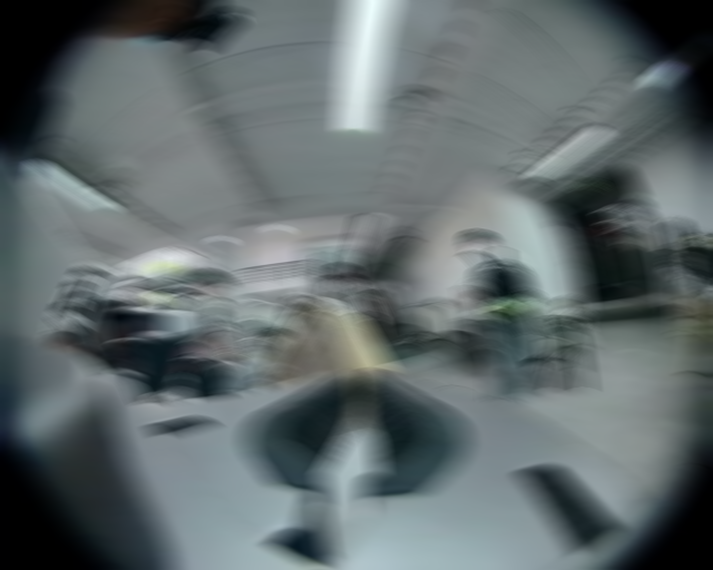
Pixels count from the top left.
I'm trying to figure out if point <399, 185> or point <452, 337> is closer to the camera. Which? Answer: point <399, 185>
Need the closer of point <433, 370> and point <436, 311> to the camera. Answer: point <433, 370>
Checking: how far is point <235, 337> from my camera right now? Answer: around 2.13 m
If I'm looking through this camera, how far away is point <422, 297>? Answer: around 4.86 m
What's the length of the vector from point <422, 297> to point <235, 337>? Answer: around 4.62 m
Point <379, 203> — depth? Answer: around 2.72 m
